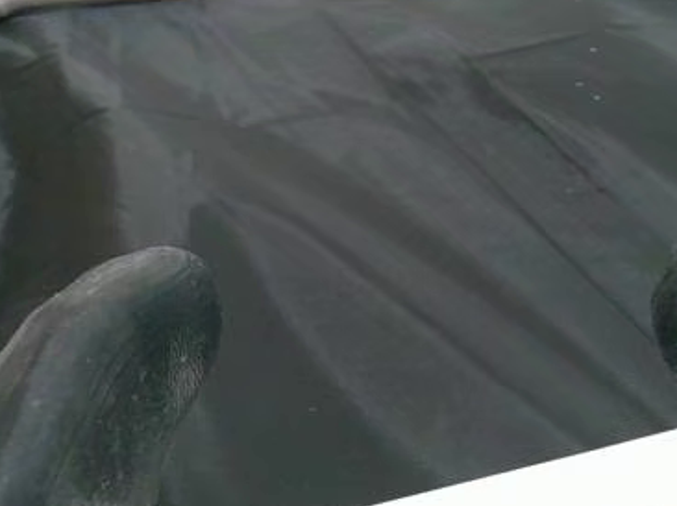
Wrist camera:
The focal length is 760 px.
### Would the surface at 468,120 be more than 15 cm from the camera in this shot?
Yes

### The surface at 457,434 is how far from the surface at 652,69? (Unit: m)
0.272 m

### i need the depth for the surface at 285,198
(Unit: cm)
26.4 cm

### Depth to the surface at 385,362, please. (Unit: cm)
19.2 cm

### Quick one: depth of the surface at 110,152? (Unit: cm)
29.9 cm

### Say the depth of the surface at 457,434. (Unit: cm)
16.9 cm

